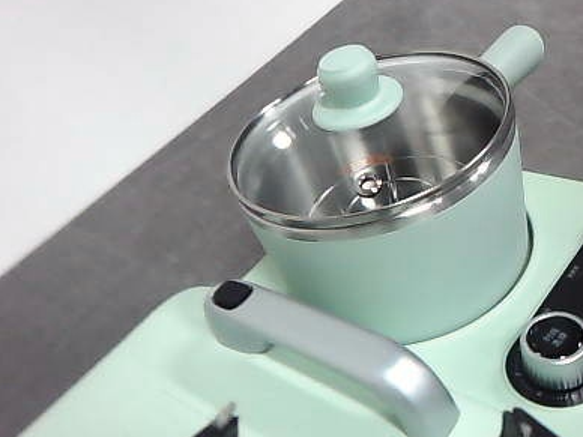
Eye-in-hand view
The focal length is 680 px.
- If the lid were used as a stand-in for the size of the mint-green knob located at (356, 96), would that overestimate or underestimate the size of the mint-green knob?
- Overestimate.
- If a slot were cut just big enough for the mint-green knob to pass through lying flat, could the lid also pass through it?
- No.
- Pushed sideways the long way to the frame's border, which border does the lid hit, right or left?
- Left.
